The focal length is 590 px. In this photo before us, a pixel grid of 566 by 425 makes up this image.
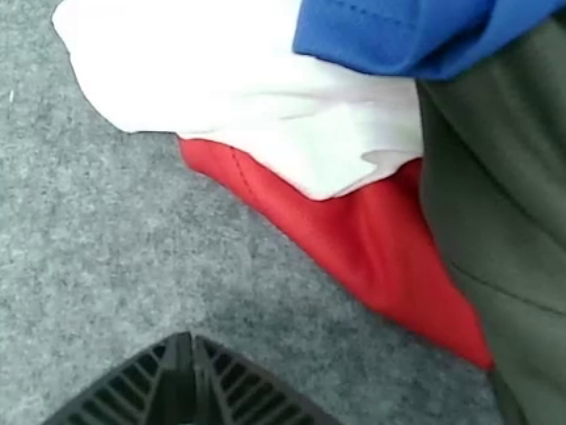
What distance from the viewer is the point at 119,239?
161 millimetres

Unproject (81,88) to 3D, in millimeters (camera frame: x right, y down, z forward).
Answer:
(-61, -37, 177)

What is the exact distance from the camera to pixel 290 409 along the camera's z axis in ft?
0.33

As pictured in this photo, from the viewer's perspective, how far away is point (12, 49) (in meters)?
0.18

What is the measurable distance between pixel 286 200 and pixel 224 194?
0.02m

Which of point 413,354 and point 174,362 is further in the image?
point 413,354

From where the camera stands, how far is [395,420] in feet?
0.49

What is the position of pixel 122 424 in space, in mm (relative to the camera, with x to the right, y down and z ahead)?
(-27, 35, 95)

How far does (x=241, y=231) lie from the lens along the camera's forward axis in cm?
16.4

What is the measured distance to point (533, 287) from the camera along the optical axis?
12.8 cm

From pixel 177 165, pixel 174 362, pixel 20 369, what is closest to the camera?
pixel 174 362

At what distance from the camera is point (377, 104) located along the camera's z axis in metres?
0.16

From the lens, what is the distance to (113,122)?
17.3 centimetres

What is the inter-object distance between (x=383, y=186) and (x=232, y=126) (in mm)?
43

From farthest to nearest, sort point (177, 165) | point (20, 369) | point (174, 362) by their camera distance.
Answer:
point (177, 165)
point (20, 369)
point (174, 362)

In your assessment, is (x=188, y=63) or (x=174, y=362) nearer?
(x=174, y=362)

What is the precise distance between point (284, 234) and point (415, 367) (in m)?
0.05

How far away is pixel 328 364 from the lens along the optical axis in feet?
0.50

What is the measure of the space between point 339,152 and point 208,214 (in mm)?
40

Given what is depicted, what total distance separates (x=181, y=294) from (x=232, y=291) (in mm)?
14

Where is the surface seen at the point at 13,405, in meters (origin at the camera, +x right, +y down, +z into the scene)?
(-0.069, 0.050, 0.145)

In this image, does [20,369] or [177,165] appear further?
[177,165]

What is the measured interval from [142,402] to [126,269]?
0.198 feet
